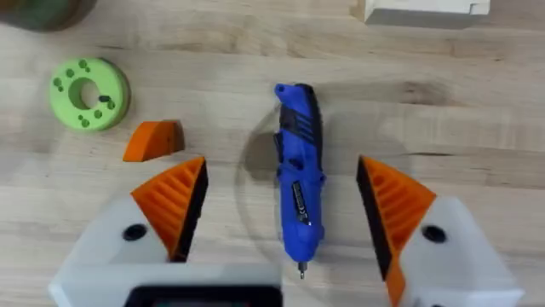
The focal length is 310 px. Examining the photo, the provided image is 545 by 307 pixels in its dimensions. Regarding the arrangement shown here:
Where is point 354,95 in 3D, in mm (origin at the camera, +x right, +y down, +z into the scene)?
(93, -64, 370)

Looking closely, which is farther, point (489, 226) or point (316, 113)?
point (489, 226)

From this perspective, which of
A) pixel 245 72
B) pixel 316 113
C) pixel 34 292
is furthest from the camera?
pixel 34 292

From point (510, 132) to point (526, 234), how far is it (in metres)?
0.126

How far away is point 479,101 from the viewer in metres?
0.364

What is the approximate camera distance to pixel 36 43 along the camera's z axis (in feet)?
1.258

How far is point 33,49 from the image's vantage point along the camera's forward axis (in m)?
0.384

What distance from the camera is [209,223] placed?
1.288 feet

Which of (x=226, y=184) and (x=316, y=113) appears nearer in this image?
(x=316, y=113)

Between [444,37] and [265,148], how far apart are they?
0.245m

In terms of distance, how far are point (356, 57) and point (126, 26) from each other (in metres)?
0.278

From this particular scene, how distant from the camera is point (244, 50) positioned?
1.220ft

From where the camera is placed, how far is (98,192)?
1.300ft

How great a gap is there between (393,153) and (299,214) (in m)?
0.138

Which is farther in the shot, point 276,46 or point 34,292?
point 34,292

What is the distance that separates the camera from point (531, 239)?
0.375 meters

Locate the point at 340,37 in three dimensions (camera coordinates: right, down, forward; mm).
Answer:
(75, -130, 365)

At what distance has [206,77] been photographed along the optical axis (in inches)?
14.83

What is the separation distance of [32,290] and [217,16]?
1.409 ft

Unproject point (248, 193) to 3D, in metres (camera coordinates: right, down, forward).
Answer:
(-0.035, 0.055, 0.387)

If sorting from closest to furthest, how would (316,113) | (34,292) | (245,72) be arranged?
(316,113)
(245,72)
(34,292)

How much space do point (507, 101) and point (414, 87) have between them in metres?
0.108

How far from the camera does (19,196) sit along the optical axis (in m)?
0.402
